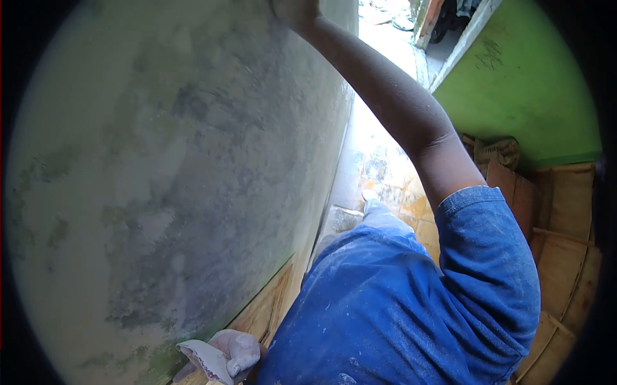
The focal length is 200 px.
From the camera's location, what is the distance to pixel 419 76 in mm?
1347

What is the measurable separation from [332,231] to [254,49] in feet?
4.100

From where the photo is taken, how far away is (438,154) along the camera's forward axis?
0.184 m

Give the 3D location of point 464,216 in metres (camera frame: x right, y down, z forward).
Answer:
(0.152, 0.014, 0.145)

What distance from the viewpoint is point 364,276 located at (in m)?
0.280

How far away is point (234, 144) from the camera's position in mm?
191

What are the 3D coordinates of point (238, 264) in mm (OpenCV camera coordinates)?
(-103, 95, 276)

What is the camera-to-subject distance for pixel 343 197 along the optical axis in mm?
1590

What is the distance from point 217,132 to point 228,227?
11.5 cm

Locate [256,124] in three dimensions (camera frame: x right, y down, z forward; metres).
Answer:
(-0.061, -0.095, 0.224)

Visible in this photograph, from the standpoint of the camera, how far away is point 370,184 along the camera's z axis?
1.575 meters

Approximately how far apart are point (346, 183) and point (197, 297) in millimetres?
1504

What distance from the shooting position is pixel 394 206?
5.196 ft

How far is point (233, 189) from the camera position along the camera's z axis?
0.707 feet

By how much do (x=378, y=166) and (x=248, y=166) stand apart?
57.83 inches

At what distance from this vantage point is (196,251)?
16.9 cm
